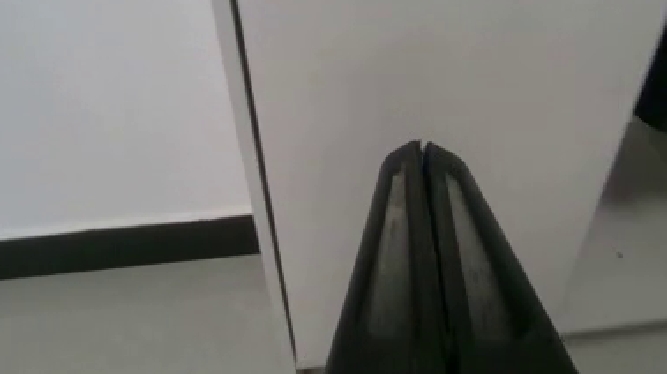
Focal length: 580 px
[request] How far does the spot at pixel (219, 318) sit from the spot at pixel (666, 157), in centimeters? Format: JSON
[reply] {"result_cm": 58.1}
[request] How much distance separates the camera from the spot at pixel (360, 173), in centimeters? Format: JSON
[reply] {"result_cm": 34.4}
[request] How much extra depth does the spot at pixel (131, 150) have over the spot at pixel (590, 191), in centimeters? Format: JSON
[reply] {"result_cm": 27.9}
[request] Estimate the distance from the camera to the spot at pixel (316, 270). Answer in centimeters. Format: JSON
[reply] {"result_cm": 39.9}
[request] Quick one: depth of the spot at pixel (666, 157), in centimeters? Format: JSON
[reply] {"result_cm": 68.1}
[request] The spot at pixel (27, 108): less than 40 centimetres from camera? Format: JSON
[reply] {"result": false}
